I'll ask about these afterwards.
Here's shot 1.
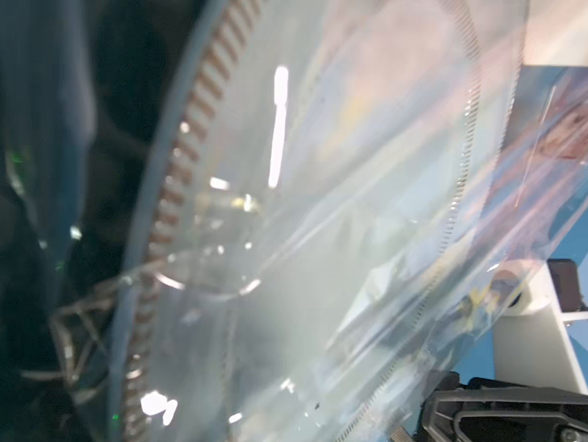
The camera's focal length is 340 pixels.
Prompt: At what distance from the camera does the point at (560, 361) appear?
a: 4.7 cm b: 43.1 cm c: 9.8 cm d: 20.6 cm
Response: d: 20.6 cm

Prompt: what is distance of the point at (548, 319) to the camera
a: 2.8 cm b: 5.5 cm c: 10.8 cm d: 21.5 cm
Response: d: 21.5 cm

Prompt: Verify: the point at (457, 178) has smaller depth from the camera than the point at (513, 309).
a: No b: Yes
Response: b: Yes

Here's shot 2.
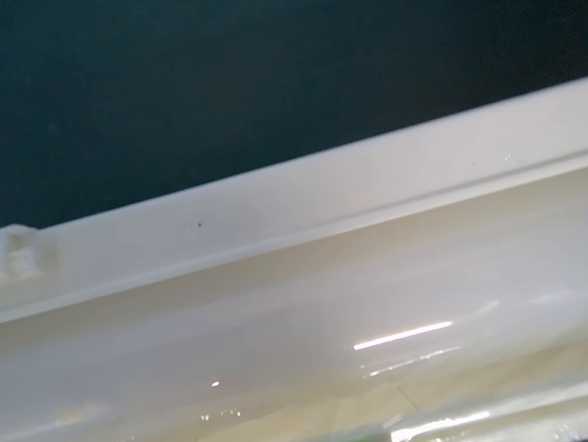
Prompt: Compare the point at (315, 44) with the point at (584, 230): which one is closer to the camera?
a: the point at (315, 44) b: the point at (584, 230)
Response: b: the point at (584, 230)

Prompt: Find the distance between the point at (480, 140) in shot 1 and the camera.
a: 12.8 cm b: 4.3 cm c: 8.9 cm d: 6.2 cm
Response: a: 12.8 cm

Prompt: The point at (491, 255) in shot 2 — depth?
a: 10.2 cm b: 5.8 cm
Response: a: 10.2 cm

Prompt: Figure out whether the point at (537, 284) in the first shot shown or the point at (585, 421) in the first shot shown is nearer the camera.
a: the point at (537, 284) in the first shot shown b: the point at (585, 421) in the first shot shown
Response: b: the point at (585, 421) in the first shot shown

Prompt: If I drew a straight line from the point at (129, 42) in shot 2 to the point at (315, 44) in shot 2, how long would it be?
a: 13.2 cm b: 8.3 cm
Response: b: 8.3 cm

